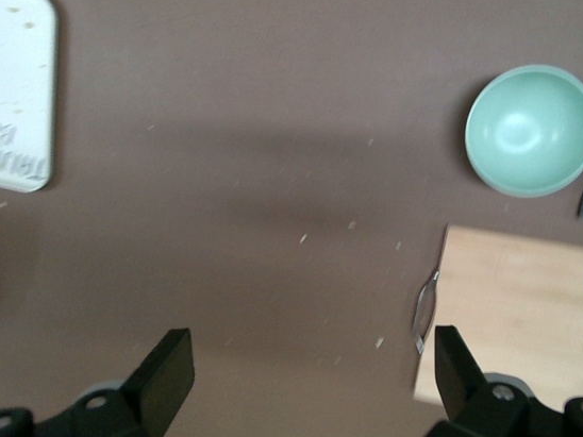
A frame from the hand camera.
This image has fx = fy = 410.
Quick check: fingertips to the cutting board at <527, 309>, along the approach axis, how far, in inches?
13 inches

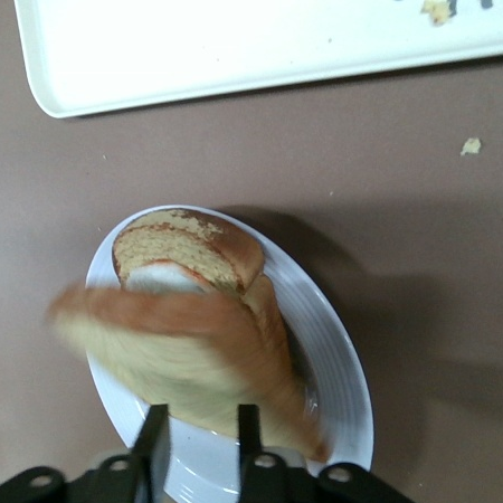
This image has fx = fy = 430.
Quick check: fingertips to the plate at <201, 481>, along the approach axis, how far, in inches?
4 inches

